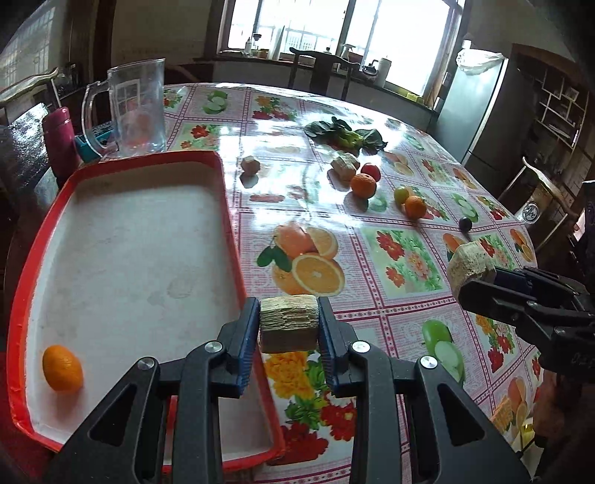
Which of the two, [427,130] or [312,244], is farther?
[427,130]

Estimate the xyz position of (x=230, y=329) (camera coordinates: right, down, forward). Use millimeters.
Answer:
(-23, 35, 89)

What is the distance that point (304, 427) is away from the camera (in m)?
0.11

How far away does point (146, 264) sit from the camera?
0.537ft

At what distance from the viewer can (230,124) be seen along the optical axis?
36.0cm

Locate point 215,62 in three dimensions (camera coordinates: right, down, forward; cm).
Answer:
(-47.0, -120.0, 110.5)

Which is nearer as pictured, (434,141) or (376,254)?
(376,254)

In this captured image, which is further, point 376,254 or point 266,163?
point 266,163

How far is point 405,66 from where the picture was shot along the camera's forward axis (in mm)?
1173

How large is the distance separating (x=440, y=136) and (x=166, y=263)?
1.89m

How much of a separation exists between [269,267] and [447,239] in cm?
26.7

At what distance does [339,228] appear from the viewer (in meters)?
0.24

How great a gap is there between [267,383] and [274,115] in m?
0.44

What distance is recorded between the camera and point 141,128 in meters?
0.23

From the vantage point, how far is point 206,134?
1.095ft

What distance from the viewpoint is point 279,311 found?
104 mm

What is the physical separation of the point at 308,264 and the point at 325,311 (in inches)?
3.98

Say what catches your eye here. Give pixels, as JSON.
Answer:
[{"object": "clear plastic jug", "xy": [135, 108]}, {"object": "red tray", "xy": [223, 210]}, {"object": "dark red flask", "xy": [59, 140]}]
